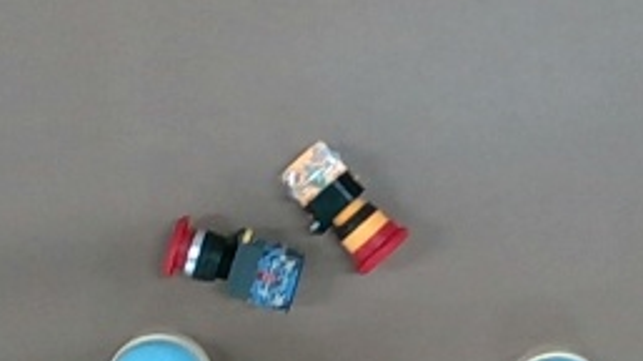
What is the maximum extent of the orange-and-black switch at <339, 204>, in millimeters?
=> 74
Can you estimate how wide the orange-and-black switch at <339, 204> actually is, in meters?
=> 0.036
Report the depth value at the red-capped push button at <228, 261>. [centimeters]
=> 56.0
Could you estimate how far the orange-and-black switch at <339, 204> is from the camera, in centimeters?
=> 55.6
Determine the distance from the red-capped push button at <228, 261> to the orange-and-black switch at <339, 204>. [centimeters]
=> 7.2
